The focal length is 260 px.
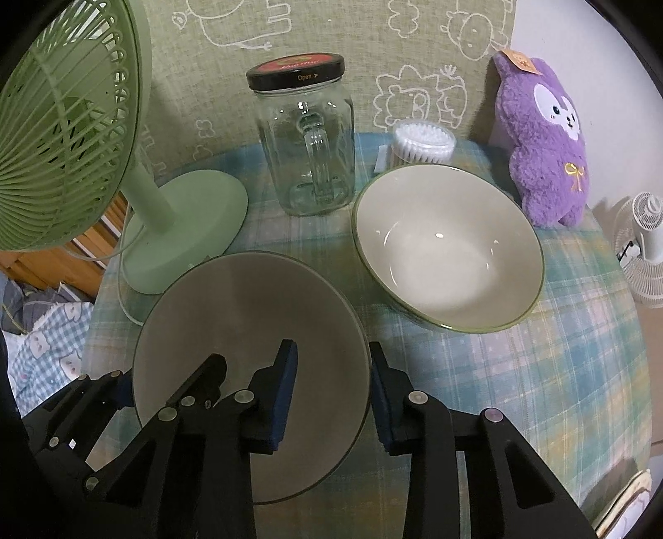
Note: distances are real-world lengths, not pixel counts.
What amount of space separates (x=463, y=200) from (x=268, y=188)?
200mm

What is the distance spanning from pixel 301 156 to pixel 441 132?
0.128 m

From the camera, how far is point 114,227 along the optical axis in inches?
13.48

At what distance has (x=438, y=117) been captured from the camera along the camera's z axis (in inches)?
10.34

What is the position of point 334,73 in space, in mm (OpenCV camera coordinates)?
(3, -140, 127)

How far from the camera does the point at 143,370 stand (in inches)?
4.24

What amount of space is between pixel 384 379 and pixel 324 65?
7.15 inches

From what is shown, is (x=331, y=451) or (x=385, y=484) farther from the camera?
(x=385, y=484)

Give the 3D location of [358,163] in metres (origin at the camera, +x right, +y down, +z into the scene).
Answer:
(0.033, -0.138, 0.269)

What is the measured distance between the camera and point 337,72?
128 millimetres

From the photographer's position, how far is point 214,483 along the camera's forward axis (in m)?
0.041

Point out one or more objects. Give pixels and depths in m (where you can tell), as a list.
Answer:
- glass jar mug (307, 145)
- green desk fan (182, 224): 0.222 m
- purple plush toy (543, 141)

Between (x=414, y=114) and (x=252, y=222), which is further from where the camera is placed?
(x=414, y=114)

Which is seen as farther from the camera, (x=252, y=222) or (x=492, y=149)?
(x=492, y=149)

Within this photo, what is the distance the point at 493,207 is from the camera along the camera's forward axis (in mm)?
150

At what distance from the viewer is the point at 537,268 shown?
11.8 cm

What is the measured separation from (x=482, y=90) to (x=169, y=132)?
0.419m

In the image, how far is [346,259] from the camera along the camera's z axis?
21.1 cm
